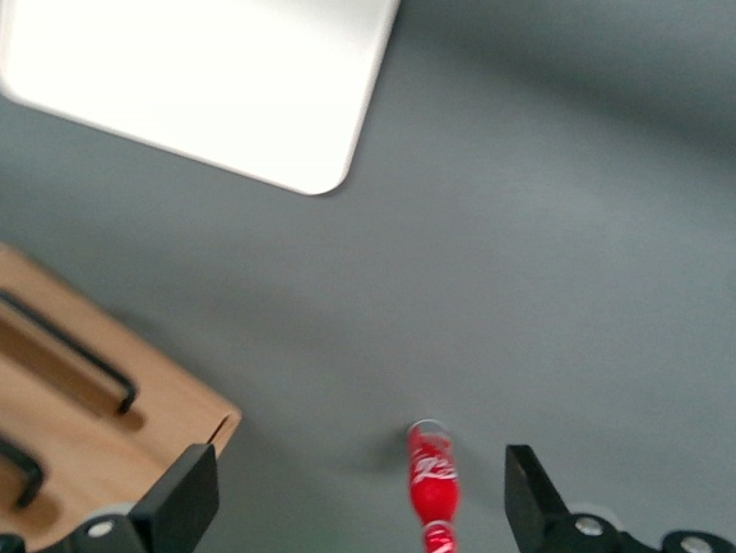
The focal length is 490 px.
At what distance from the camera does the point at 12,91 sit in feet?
1.766

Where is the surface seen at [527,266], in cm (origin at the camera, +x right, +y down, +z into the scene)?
(18.3, -1.2, 55.7)

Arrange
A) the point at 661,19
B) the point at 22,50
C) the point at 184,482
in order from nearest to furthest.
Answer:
the point at 184,482 < the point at 661,19 < the point at 22,50

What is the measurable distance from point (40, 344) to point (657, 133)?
0.661m

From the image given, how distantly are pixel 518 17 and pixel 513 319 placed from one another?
32.6cm

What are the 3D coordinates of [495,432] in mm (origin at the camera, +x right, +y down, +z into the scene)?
(159, 194, 602)

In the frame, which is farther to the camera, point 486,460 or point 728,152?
point 486,460

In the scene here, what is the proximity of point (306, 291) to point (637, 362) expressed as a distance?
404 mm

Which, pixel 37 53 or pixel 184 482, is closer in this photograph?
pixel 184 482

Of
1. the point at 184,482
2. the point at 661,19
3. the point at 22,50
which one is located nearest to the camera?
the point at 184,482

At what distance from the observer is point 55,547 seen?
0.100 meters

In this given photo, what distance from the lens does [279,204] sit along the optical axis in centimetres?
55.4

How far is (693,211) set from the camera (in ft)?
1.755

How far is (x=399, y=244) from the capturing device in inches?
21.96

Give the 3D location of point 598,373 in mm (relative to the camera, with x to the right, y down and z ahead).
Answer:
(279, 118, 580)

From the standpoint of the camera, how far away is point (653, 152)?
20.62 inches

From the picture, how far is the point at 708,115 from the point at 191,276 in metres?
0.599

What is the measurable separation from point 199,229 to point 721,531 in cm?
76.5

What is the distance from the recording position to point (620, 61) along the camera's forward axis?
50.6 centimetres

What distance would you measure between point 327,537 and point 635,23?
70.7cm

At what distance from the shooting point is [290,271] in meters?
0.570

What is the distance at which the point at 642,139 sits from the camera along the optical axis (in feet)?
1.711

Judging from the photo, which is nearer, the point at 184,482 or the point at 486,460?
the point at 184,482
